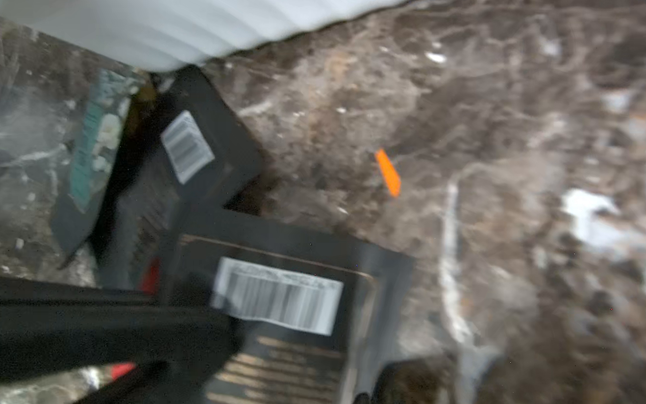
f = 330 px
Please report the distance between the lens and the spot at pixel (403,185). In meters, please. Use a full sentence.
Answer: Seen from the camera, the spot at pixel (403,185) lies at a depth of 0.100 m.
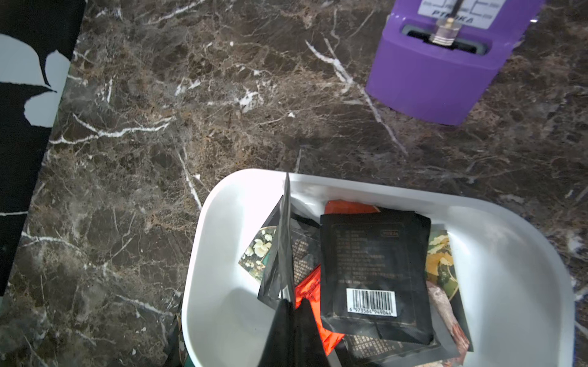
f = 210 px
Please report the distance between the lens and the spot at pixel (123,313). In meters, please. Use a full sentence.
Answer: Seen from the camera, the spot at pixel (123,313) lies at a depth of 0.279 m.
